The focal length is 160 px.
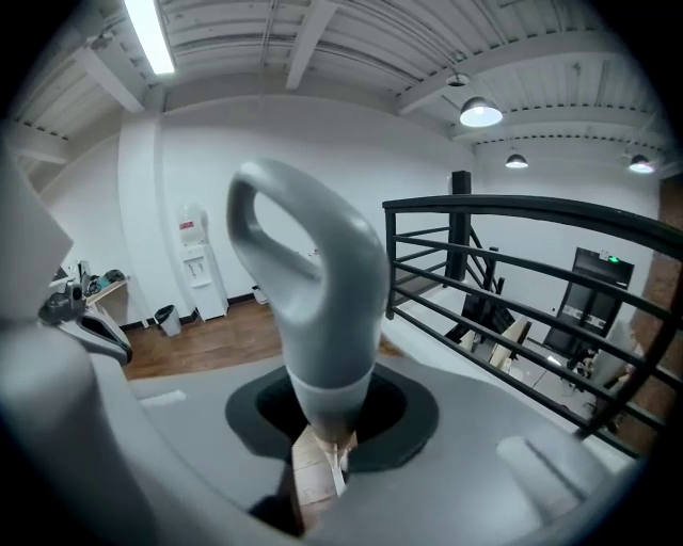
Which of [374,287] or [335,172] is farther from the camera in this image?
[335,172]

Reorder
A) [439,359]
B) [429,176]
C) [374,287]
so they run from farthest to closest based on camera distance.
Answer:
[429,176] > [439,359] > [374,287]

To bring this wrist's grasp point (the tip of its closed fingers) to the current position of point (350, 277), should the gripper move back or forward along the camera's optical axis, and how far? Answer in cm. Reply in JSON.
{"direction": "back", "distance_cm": 5.3}

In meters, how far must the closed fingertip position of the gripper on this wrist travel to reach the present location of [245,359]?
1.37

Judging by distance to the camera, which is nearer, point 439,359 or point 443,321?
point 439,359

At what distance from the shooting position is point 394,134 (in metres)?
2.19

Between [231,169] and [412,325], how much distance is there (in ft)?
8.01

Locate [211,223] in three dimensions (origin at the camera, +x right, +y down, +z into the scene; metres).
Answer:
(-1.520, -0.553, 1.586)

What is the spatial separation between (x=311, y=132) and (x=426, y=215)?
2612 millimetres

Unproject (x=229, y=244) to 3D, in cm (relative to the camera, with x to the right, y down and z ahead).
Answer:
(-135.0, -30.9, 175.4)

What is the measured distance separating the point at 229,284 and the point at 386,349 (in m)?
1.99

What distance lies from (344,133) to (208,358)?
10.006 ft

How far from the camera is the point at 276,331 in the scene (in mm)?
1399

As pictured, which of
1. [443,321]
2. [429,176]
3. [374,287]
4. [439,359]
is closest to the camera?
[374,287]

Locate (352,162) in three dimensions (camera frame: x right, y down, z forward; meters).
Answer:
(0.190, -1.547, 2.070)

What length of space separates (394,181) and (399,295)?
2106 mm

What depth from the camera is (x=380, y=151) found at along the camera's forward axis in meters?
2.19

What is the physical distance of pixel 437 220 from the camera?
3.19m

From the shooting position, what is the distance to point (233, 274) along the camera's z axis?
73.39 inches

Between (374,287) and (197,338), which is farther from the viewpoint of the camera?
(197,338)

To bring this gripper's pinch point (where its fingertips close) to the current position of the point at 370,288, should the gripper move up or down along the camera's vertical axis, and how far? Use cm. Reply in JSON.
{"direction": "up", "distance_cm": 4.7}

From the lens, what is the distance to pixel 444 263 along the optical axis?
146.1 cm

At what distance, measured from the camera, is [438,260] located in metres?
3.35

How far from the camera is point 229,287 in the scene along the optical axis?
1.89 metres

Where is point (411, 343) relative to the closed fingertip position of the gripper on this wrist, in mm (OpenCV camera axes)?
(499, 456, 887)

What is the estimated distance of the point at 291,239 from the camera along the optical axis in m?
2.06

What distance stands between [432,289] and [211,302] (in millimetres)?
2481
